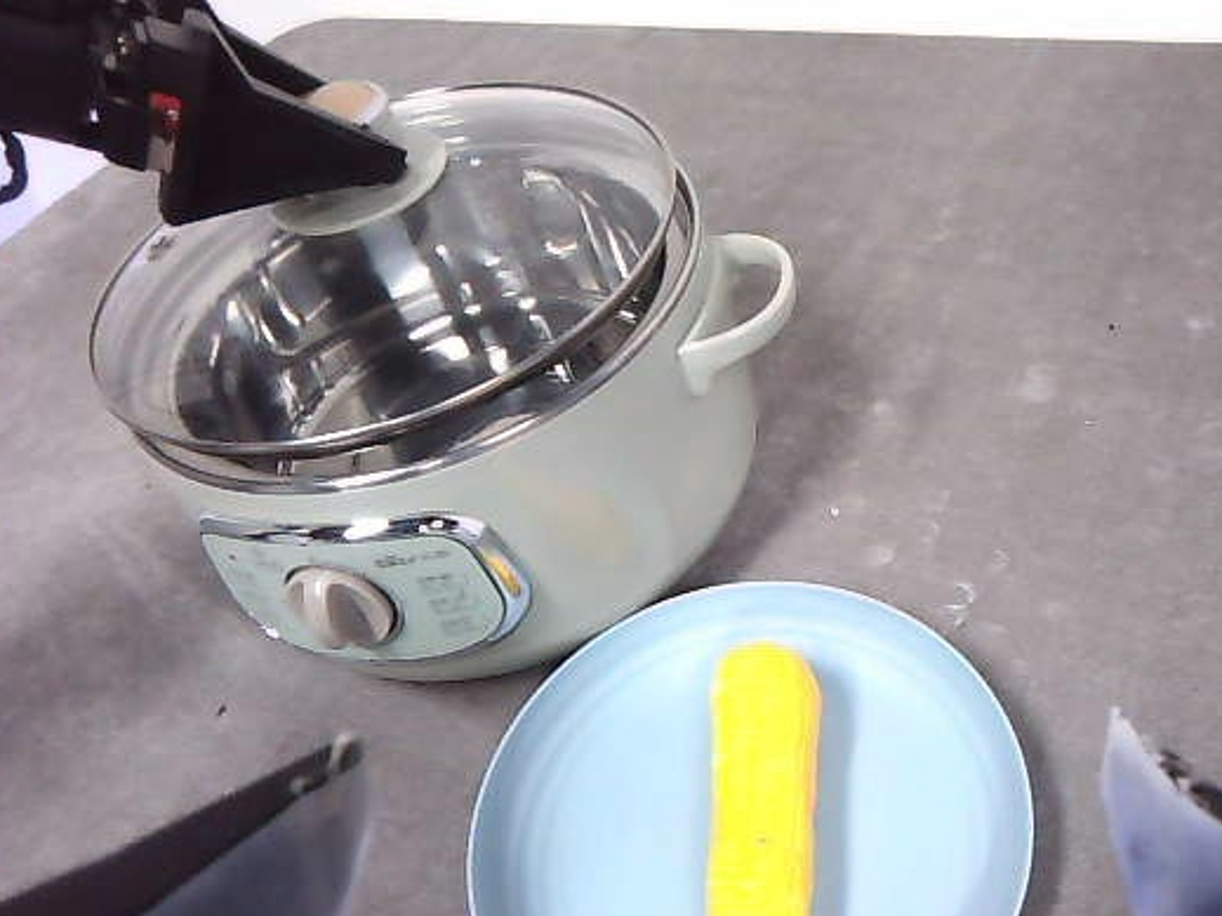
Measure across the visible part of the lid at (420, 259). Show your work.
True size: about 23.9 cm
Opposite edges: (95, 368), (674, 175)
Size in pixels = sqrt((674 - 95)^2 + (368 - 175)^2) = 610 px
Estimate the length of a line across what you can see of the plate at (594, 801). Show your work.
True size: about 19.7 cm
Opposite edges: (470, 868), (1030, 814)
Size in pixels = sqrt((1030 - 470)^2 + (868 - 814)^2) = 563 px
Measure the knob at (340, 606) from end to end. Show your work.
True size: about 3.9 cm
Opposite edges: (301, 567), (378, 644)
Size in pixels = sqrt((378 - 301)^2 + (644 - 567)^2) = 109 px
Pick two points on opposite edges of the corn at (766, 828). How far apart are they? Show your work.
True size: about 3.4 cm
Opposite edges: (713, 827), (812, 830)
Size in pixels = sqrt((812 - 713)^2 + (830 - 827)^2) = 99 px
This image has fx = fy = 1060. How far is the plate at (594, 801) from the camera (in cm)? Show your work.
Distance = focal length * true size / size in pixels = 1060 * 19.7 / 563 = 37.1 cm
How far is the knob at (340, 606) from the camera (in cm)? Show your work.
Distance = focal length * true size / size in pixels = 1060 * 3.9 / 109 = 37.9 cm
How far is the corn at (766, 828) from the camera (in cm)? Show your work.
Distance = focal length * true size / size in pixels = 1060 * 3.4 / 99 = 36.4 cm
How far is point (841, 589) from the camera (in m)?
0.42
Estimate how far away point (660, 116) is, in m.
0.74
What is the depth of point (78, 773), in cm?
46.4
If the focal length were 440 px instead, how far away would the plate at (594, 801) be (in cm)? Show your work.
Distance = focal length * true size / size in pixels = 440 * 19.7 / 563 = 15.4 cm
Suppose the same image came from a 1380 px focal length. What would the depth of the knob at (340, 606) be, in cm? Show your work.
Distance = focal length * true size / size in pixels = 1380 * 3.9 / 109 = 49.4 cm
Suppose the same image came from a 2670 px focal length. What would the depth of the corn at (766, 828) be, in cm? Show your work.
Distance = focal length * true size / size in pixels = 2670 * 3.4 / 99 = 91.7 cm
